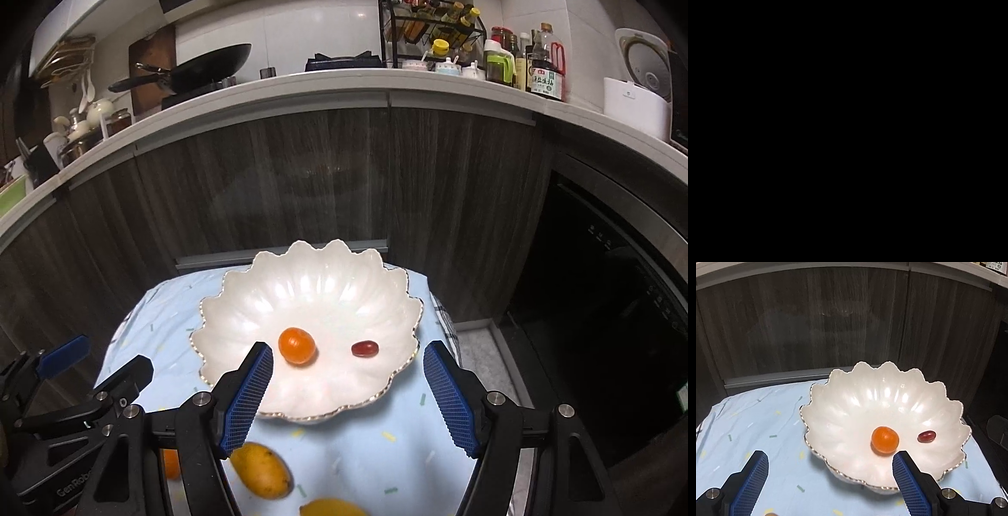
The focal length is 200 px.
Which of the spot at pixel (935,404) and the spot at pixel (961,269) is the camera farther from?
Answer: the spot at pixel (961,269)
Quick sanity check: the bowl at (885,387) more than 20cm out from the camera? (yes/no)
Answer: yes
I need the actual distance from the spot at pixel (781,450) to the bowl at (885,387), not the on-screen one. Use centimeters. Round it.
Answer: 24cm
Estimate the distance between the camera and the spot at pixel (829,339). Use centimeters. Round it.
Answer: 56cm
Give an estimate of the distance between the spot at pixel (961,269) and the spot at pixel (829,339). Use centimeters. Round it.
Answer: 47cm
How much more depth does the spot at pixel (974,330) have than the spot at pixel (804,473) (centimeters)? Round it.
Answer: 33cm
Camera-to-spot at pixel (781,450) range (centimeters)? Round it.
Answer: 32cm
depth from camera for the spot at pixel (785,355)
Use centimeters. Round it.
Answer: 56cm
